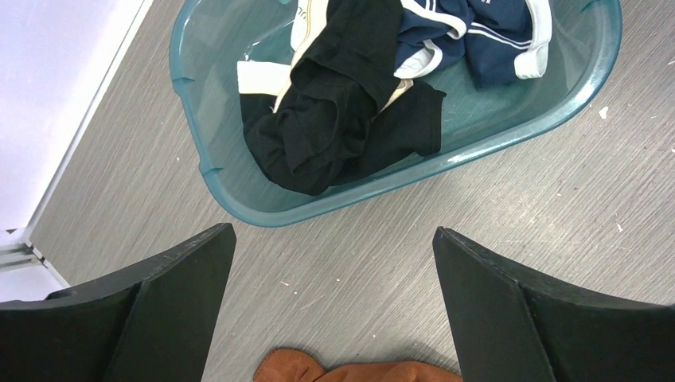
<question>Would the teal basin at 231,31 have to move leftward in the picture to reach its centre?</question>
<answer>no</answer>
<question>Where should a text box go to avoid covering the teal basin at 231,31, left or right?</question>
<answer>right</answer>
